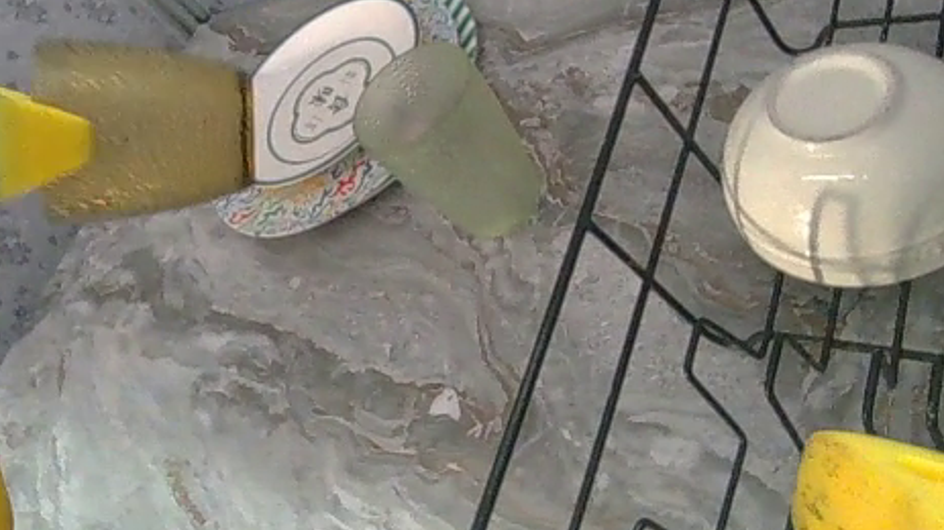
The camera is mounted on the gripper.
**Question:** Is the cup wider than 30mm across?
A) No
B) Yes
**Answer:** B

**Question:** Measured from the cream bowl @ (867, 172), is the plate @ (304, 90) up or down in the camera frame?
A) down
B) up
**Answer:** B

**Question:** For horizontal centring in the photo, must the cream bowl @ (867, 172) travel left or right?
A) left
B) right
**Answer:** A

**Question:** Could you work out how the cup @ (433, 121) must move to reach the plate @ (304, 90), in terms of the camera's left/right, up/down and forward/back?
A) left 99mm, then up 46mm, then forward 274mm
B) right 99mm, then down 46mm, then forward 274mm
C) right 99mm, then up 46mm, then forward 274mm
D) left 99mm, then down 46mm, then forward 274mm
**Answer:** A

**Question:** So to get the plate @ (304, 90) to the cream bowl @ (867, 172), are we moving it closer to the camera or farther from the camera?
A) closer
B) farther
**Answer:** A

